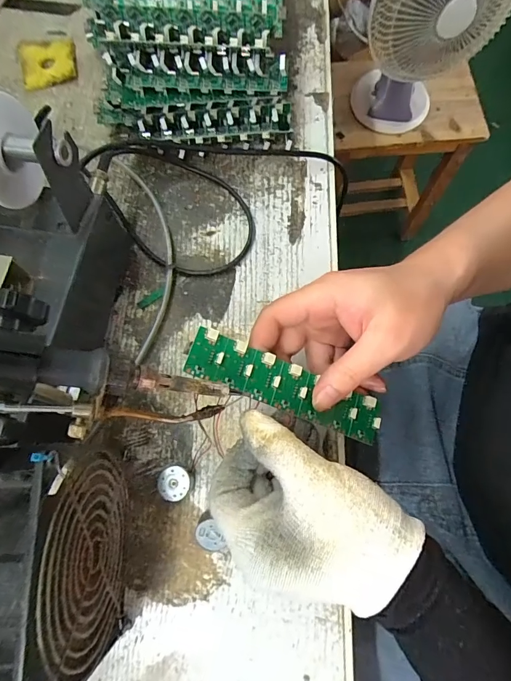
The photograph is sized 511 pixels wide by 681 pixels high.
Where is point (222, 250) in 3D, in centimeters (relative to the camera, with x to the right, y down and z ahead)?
(-2.9, -8.0, 34.2)

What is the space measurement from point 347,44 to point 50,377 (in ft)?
3.758

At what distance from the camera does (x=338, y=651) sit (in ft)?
0.827

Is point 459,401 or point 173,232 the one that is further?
point 459,401

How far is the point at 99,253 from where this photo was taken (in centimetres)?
33.5

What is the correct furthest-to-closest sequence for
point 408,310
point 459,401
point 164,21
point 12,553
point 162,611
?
point 459,401 > point 164,21 > point 162,611 > point 408,310 > point 12,553

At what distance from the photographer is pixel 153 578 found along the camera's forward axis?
0.881 ft

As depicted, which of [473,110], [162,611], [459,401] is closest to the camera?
[162,611]

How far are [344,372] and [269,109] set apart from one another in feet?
0.845

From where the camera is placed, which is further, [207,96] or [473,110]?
[473,110]

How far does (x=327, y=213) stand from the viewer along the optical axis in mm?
347

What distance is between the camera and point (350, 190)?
3.471 feet

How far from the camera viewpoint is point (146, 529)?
0.278 meters

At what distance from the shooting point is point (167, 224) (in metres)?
0.349

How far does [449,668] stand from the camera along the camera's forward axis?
0.192 metres

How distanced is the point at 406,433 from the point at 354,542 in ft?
0.715

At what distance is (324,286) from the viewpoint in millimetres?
243

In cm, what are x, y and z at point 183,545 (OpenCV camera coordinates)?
(-5.1, 14.5, 27.4)

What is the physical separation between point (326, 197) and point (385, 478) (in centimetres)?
28.3

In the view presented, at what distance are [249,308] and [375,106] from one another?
0.635 m

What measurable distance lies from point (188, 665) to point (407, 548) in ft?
0.567

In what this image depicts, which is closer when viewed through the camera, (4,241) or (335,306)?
(335,306)

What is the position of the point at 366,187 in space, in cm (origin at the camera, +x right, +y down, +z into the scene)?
(29.9, -41.4, 104.9)
